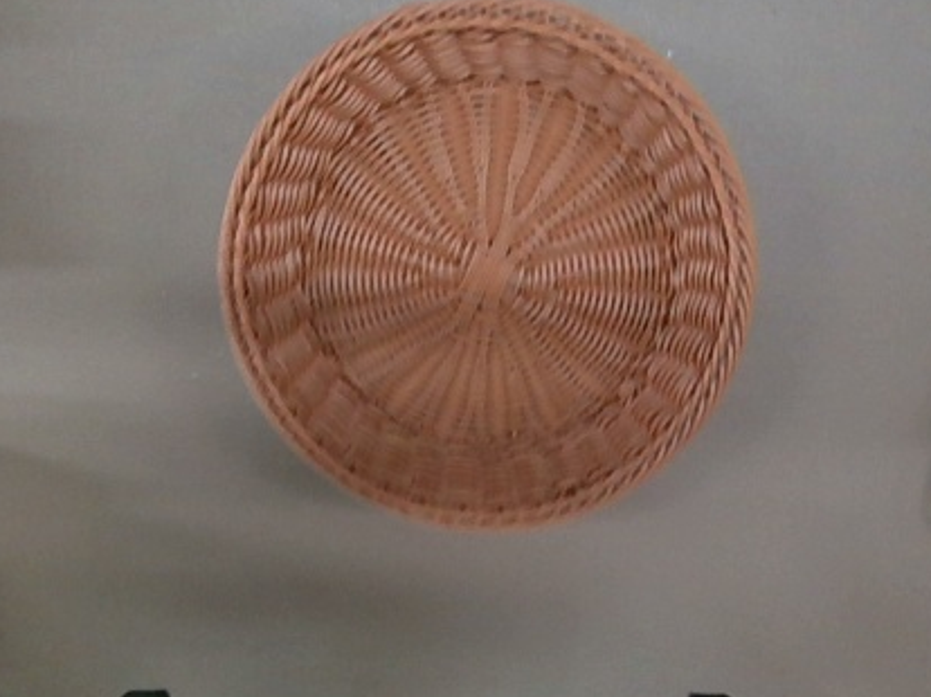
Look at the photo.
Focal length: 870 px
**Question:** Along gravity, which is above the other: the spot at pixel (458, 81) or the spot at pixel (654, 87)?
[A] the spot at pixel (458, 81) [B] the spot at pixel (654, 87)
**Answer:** [B]

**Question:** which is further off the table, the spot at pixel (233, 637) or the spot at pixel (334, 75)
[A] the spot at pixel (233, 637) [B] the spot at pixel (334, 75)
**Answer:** [B]

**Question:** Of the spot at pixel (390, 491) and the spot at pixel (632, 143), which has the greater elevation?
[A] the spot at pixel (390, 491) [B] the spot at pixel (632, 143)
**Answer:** [A]

